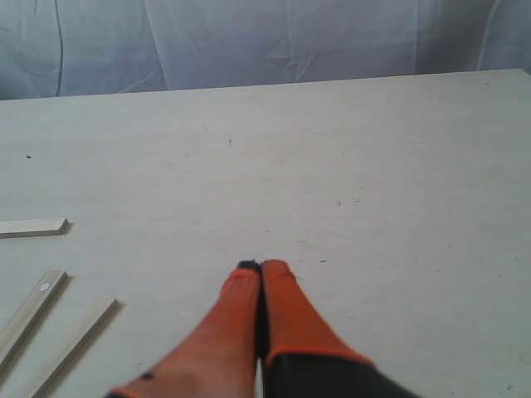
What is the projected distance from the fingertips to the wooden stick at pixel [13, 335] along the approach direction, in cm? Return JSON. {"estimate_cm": 15.6}
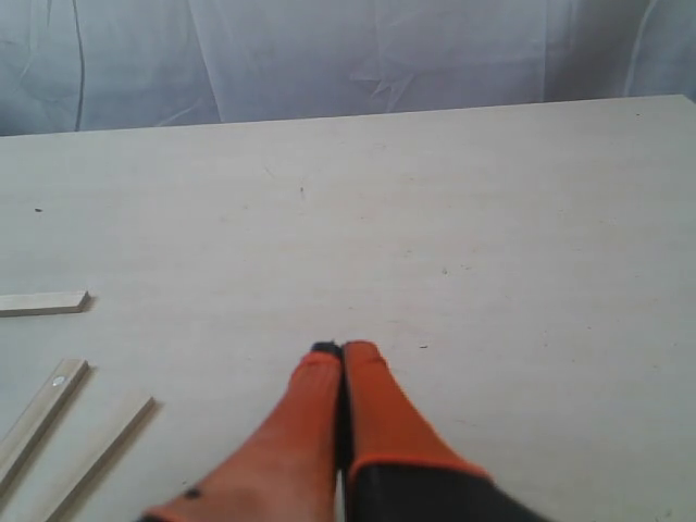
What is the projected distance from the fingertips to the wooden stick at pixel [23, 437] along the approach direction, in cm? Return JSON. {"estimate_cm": 15.9}
